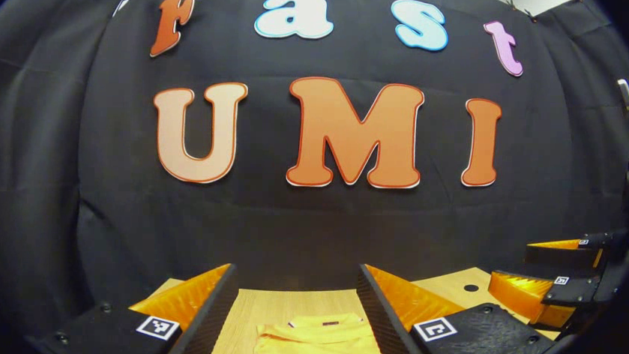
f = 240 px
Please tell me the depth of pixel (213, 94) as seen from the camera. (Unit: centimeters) roughly 65.3 cm
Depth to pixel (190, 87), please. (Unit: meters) roughly 0.653 m
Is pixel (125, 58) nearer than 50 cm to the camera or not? no
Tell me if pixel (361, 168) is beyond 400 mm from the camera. yes
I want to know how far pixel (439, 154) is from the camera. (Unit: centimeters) roughly 68.2 cm
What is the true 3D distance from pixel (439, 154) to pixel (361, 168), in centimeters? roughly 26.6 cm
